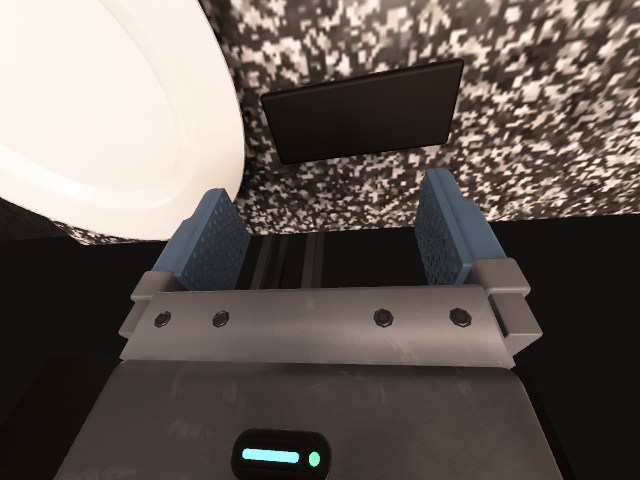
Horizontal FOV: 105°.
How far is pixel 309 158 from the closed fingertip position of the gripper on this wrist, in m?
0.07

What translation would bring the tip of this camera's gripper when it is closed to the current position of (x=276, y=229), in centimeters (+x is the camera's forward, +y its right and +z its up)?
(12.6, -4.7, -0.6)

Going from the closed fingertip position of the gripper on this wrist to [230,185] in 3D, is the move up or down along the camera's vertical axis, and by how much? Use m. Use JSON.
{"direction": "up", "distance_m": 0.026}

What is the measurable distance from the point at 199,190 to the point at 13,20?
0.12m

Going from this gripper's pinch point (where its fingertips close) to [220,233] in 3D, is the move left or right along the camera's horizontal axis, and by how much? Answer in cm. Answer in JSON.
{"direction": "left", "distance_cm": 5.0}

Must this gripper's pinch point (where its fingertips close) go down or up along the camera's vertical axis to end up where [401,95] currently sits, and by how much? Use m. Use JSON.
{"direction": "up", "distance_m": 0.070}

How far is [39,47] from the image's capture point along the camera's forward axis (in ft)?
0.47

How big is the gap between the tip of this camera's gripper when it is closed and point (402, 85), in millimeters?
88

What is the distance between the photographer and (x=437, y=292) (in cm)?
6.3

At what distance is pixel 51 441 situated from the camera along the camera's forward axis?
12.727 feet

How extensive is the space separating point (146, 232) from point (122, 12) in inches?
6.99

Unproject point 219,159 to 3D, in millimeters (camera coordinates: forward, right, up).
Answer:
(178, -73, 58)

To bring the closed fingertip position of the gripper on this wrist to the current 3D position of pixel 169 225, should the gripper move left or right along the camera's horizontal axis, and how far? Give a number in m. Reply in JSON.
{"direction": "left", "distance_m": 0.146}

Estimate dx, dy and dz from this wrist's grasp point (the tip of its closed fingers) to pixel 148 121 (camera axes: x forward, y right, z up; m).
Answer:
(0.042, -0.122, 0.066)

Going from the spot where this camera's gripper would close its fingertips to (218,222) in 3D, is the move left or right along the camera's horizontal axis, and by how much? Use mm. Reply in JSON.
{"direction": "left", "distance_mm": 49}

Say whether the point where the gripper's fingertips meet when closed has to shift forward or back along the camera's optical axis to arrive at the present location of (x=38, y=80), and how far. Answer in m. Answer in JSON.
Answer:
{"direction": "forward", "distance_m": 0.026}

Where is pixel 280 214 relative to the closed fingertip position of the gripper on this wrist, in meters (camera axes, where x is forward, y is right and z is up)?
(0.109, -0.040, 0.008)

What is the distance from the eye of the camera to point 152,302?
0.244 ft

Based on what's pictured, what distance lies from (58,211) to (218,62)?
22.3 cm

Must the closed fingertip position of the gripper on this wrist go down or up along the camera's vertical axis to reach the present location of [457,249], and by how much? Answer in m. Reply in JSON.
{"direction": "down", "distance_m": 0.020}
